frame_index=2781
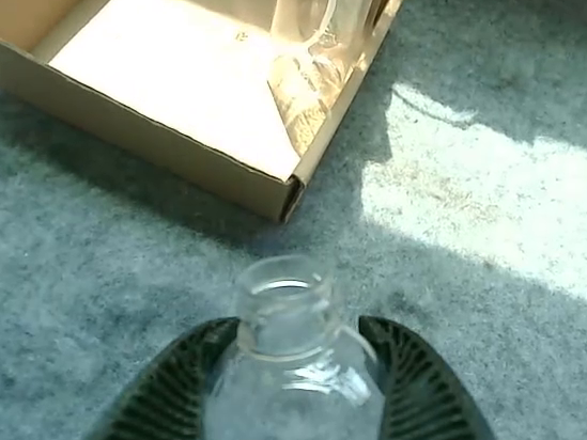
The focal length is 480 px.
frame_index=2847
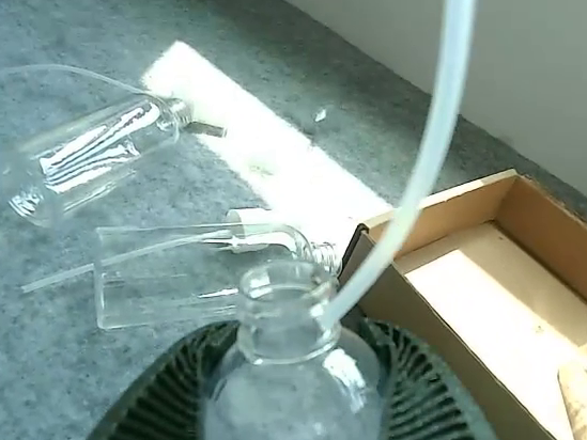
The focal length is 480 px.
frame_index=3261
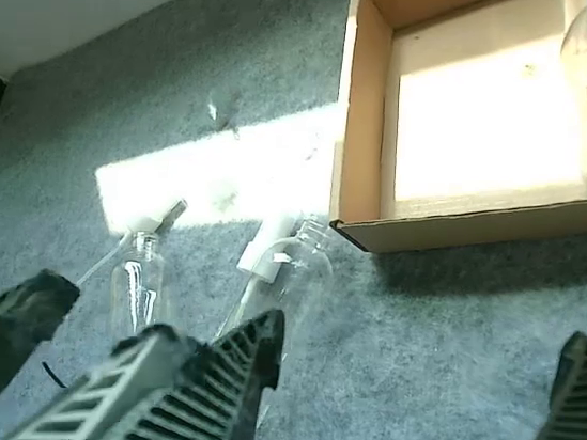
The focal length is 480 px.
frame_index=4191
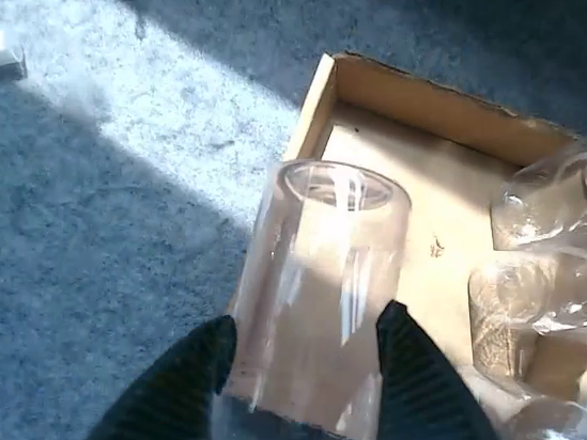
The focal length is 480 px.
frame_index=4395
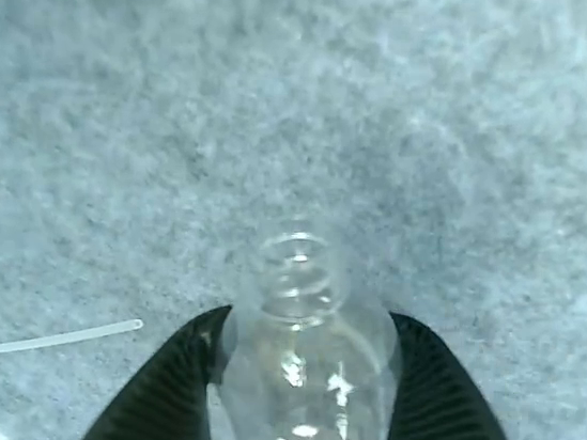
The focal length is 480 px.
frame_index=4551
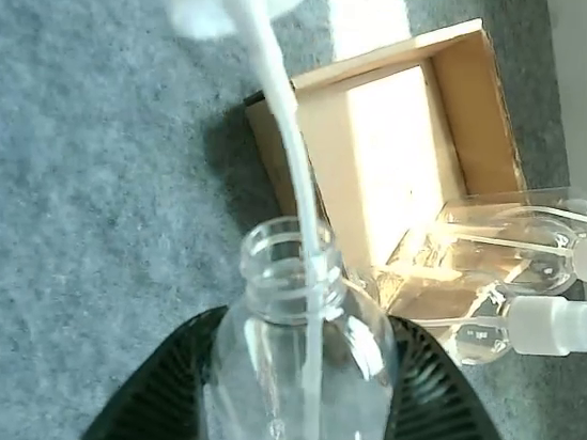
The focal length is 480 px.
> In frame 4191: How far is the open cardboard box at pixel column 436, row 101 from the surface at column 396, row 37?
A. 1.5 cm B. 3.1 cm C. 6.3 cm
C
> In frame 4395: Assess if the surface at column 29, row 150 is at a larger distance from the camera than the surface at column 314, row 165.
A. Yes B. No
A
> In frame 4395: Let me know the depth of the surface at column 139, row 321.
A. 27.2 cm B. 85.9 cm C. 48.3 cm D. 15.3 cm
D
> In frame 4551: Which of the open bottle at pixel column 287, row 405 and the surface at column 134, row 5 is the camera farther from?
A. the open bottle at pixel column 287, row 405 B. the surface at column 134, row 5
B
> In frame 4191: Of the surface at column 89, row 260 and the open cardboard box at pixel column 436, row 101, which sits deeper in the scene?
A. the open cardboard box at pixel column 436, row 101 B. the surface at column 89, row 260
B
